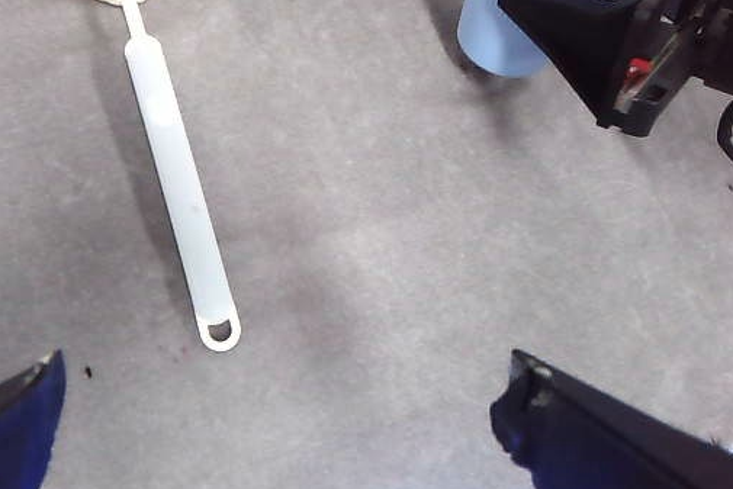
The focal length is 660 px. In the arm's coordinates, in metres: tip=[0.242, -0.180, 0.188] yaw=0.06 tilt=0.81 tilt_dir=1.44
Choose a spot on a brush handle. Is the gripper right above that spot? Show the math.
Brush handle: pixel (176, 169)
Where the gripper would land: (212, 469)
Gap right in the picture ~ -0.025 m
Gap up in the picture ~ 0.136 m
Picture right, in the arm's axes = (cos(yaw), sin(yaw)) = (cos(0.06), sin(0.06)) = (0.998, 0.060)
Picture up, in the arm's axes = (-sin(yaw), cos(yaw)) = (-0.060, 0.998)
Move = gap right * picture right + gap up * picture up = -0.025 * (0.998, 0.060) + 0.136 * (-0.060, 0.998) = (-0.033, 0.134) m
Goal = tip + move = (0.242, -0.180) + (-0.033, 0.134) = (0.209, -0.046) m
Distance to move = sqrt((-0.033)**2 + 0.134**2) = 0.138 m
Lined up (within 0.02 m)? 0.138 >= 0.02, so no
